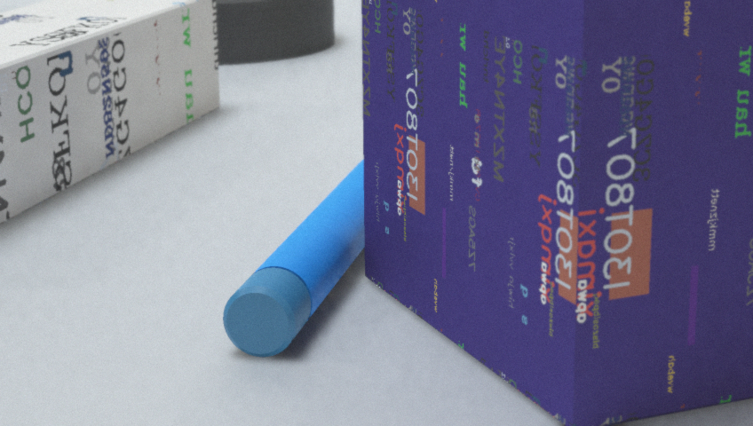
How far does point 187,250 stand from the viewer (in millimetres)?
352

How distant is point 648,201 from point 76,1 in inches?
11.07

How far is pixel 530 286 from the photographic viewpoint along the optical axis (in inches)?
10.15

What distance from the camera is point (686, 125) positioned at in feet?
0.80

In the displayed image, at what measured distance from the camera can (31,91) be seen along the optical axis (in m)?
0.38

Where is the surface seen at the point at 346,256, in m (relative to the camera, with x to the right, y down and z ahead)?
(-0.006, 0.009, 0.321)

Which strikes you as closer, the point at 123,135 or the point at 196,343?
the point at 196,343

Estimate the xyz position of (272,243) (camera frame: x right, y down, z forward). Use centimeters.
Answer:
(-2.5, 0.7, 35.7)

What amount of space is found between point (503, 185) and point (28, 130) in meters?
0.16

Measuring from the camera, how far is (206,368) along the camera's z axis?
0.920 ft

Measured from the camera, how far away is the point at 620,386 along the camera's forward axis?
25.1 centimetres

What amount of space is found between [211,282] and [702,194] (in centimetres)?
12.2

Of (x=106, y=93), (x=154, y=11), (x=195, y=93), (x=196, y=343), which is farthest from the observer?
(x=195, y=93)

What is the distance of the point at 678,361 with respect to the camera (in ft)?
0.84

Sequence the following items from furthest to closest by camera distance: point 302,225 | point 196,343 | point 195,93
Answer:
point 195,93 > point 302,225 > point 196,343

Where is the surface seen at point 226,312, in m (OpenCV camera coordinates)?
(-0.028, 0.019, 0.284)

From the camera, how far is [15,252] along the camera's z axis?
0.35 metres

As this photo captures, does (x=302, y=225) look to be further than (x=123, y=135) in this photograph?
No

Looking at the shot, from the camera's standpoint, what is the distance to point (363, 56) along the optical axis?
316 millimetres

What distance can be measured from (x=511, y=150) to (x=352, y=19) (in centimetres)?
45.3

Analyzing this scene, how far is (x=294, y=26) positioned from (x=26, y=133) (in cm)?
23.0

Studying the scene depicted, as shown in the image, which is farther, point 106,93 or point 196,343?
point 106,93

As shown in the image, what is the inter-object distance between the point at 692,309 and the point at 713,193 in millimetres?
20
